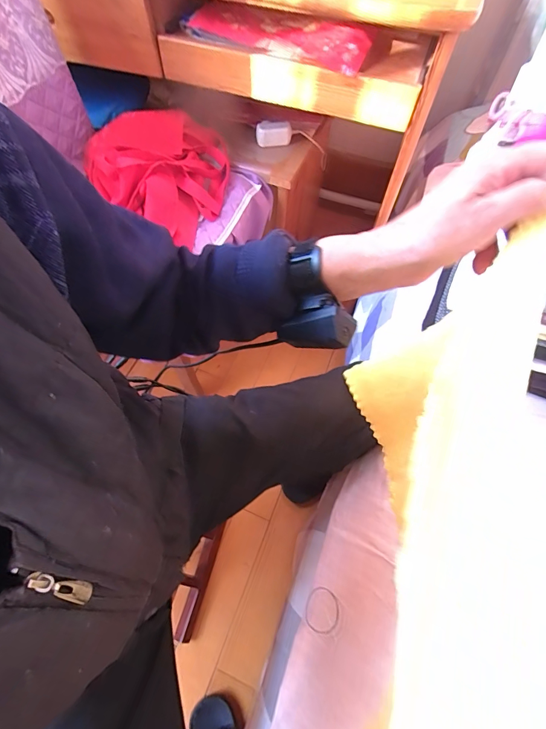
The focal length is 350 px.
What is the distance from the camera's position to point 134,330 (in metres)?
0.296

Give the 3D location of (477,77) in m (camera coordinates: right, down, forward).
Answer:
(0.531, -0.748, 0.916)

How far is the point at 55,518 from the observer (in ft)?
0.641

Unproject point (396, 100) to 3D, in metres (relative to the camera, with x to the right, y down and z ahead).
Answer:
(0.214, -0.459, 0.610)

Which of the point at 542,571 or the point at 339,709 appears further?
the point at 542,571

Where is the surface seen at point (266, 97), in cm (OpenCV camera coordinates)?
(-1.4, -51.2, 66.8)

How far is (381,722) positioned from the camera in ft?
1.134

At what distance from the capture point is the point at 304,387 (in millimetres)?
506

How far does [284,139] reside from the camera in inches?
32.01

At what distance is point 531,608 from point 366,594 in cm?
18.2

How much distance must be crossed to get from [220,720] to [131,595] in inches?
26.55

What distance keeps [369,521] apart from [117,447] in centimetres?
35.1

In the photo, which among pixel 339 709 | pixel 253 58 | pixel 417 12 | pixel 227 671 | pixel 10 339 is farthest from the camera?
pixel 227 671

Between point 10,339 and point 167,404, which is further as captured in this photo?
point 167,404

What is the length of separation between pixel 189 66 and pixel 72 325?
0.734 meters

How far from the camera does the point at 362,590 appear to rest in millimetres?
414

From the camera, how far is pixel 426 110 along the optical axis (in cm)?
59.2

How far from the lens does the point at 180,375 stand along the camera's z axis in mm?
826

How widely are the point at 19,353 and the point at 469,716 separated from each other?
1.699 feet

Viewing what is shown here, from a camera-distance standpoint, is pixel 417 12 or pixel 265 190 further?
pixel 265 190

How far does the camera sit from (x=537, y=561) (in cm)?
42.2

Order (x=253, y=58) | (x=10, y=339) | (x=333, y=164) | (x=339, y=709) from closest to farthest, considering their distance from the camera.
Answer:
(x=10, y=339), (x=339, y=709), (x=253, y=58), (x=333, y=164)

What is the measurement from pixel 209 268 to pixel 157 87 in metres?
1.338
